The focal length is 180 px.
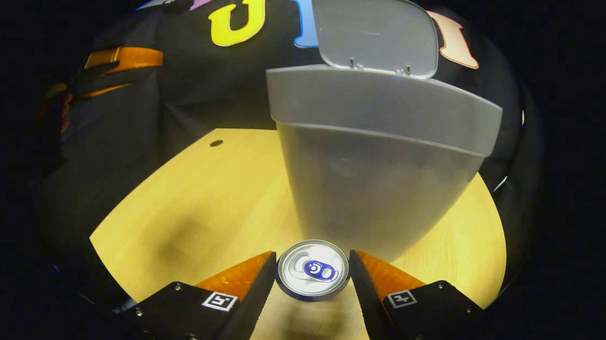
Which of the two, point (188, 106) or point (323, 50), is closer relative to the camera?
point (323, 50)

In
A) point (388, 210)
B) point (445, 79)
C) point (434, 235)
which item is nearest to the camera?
point (388, 210)

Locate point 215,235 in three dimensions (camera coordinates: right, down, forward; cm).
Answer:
(-17.1, 13.8, 29.0)

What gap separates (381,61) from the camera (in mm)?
199

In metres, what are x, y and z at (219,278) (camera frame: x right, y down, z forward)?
(-0.058, 0.082, 0.089)

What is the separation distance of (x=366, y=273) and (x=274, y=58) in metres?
0.614

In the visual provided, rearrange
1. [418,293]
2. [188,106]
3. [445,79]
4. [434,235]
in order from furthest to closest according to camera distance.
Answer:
[188,106], [445,79], [434,235], [418,293]

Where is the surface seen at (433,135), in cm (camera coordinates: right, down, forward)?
(7.5, -2.4, 8.2)

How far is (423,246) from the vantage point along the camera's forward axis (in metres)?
0.238

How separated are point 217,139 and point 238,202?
391 millimetres

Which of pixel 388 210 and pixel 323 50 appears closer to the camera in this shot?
pixel 388 210

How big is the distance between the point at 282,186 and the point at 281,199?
0.045 m

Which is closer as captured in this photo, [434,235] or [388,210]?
[388,210]

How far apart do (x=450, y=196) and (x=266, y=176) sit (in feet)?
1.258

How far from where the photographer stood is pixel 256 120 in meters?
0.636

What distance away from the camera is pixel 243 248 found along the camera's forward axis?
267 millimetres

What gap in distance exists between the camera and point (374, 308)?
0.196ft

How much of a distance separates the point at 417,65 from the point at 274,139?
0.492m

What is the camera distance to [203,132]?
0.733 metres

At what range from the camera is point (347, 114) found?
0.093 metres

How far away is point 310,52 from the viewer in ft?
1.362

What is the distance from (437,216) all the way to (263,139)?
55.7 centimetres

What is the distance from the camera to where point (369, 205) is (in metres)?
0.138
